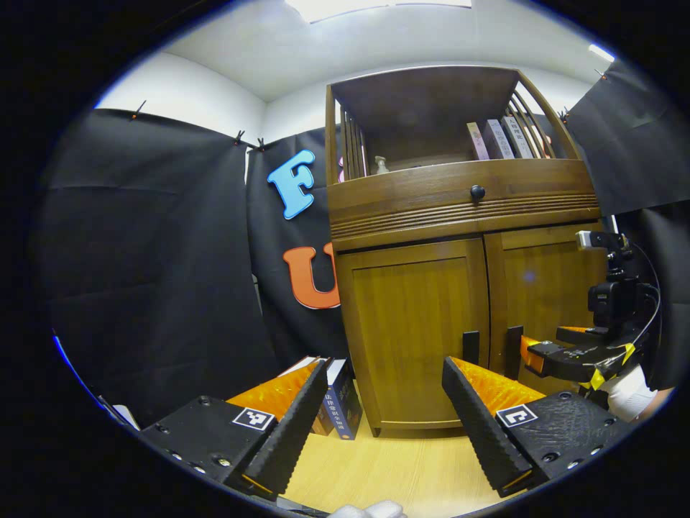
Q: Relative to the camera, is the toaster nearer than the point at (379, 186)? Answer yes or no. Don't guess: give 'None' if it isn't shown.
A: None
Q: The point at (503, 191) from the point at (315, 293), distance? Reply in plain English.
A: It's about 0.788 m.
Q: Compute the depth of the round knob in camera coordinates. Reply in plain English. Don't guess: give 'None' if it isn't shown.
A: Close to 0.306 m.
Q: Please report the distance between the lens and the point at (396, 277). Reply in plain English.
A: Roughly 0.379 m from the viewpoint.
